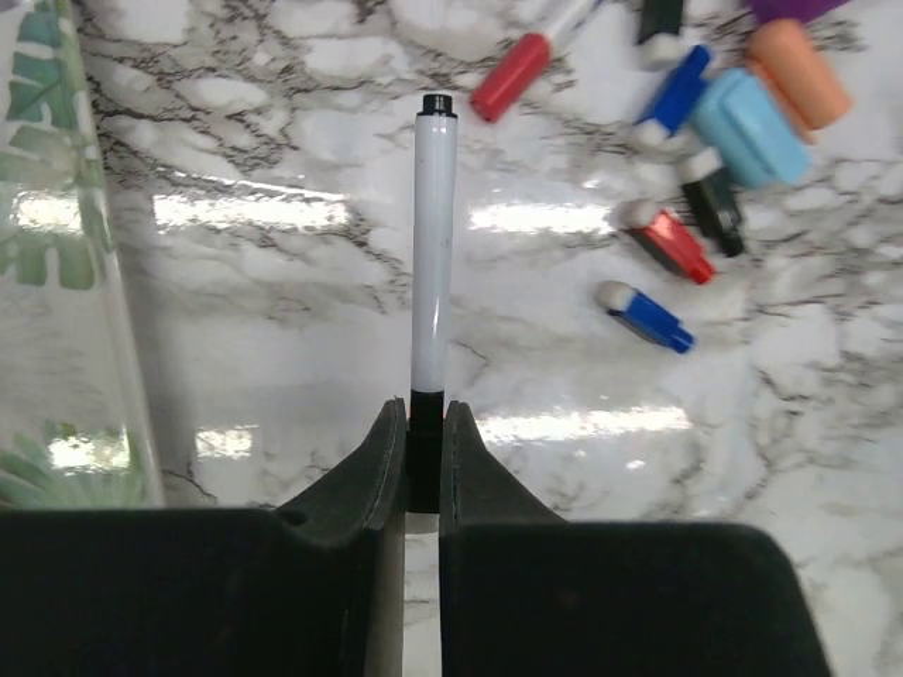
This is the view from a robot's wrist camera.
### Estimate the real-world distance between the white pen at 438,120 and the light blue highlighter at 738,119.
About 4.9 inches

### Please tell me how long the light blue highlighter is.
About 1.8 inches

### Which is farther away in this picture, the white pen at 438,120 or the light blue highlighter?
The light blue highlighter

